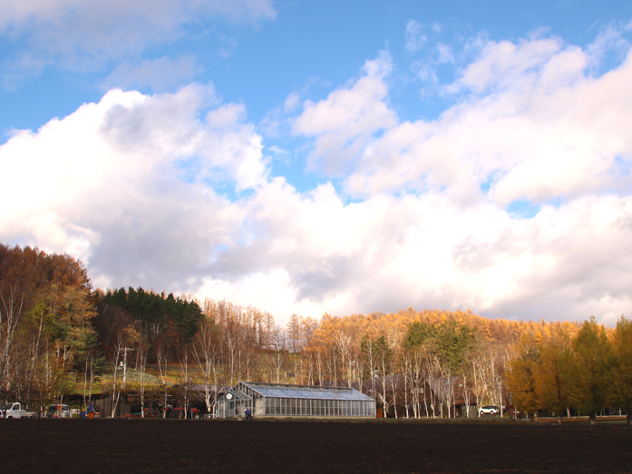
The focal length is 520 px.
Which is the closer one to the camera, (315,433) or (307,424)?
(315,433)

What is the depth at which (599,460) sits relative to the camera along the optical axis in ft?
63.5

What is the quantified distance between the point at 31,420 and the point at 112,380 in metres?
36.3

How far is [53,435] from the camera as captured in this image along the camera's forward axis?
93.3ft

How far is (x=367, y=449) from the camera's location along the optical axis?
23805 mm

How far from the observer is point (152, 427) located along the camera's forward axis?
3815cm

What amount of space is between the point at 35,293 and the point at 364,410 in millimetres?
50789

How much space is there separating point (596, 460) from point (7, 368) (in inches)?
2261

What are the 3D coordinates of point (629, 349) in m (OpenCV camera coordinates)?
(33.69, 12.06, 55.45)

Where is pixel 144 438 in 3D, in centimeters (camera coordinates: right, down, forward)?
(-931, 1093, 2817)

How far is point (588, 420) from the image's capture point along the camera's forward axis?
70.2 metres

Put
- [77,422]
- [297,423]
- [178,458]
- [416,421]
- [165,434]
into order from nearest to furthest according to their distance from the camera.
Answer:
[178,458]
[165,434]
[77,422]
[297,423]
[416,421]

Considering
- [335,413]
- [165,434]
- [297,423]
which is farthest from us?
[335,413]

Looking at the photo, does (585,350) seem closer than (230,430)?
No

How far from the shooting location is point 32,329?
67601 millimetres

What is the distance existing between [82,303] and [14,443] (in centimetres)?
5875

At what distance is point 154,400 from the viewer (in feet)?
241

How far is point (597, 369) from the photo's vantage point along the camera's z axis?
59.0 m

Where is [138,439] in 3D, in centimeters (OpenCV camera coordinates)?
(-940, 1069, 2743)

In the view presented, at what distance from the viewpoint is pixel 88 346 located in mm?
75774

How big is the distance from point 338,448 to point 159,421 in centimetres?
2922

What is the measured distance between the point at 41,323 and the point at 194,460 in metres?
56.7
